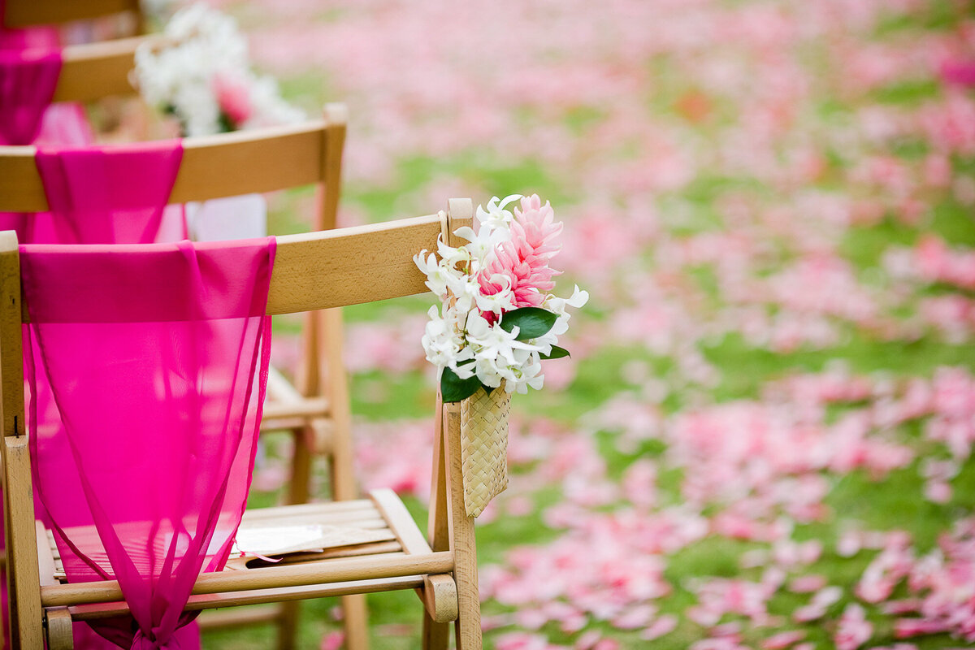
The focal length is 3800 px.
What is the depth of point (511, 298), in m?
3.55
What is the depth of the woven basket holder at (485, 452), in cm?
359.3
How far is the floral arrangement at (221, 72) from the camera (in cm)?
420.8
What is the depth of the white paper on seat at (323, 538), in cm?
369.4
